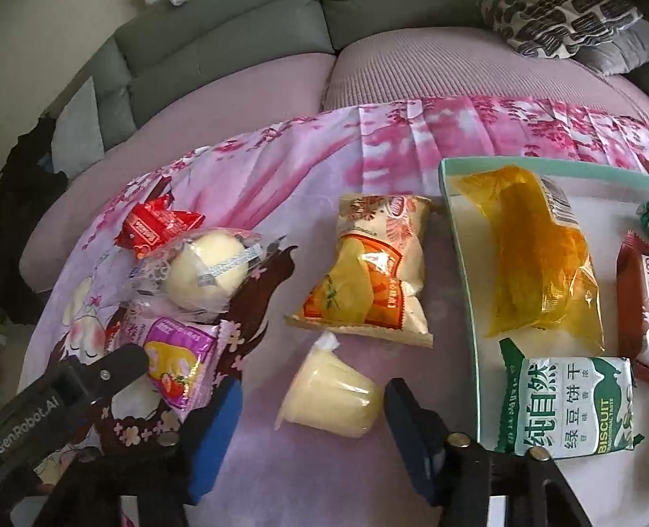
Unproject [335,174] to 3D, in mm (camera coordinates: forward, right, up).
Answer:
(231, 9, 73)

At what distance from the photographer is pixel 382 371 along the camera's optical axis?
132mm

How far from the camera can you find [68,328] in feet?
0.75

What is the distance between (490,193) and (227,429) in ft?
0.55

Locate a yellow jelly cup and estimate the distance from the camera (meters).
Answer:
[329,397], 0.103 meters

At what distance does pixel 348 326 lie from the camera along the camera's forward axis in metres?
0.12

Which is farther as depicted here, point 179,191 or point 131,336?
point 179,191

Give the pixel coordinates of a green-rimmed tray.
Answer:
[462, 253]

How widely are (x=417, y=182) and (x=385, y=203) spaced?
69 mm

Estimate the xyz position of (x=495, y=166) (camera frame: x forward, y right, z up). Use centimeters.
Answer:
(15.4, 10.6, 6.4)

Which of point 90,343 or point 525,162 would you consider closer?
point 525,162

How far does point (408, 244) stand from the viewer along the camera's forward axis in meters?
0.14

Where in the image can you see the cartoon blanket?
(305, 516)

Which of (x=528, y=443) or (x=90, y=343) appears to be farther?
(x=90, y=343)

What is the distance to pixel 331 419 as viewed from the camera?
0.10m

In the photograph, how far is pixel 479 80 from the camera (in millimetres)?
297

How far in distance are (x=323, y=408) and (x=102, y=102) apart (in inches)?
54.54

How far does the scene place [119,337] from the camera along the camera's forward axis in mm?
160

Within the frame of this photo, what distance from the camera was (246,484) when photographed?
0.11 m

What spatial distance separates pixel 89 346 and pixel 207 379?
171 millimetres
